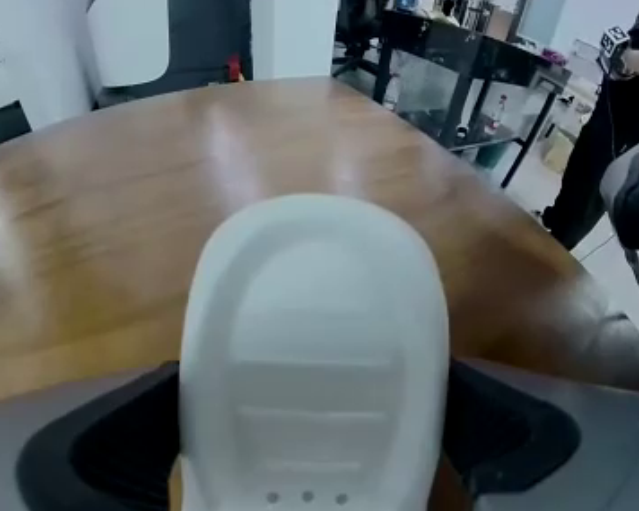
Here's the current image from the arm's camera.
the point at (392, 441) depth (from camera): 0.081 metres
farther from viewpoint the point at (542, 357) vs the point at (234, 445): the point at (542, 357)
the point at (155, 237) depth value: 0.176 metres
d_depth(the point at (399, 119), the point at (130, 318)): 0.201 metres
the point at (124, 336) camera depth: 0.130 metres
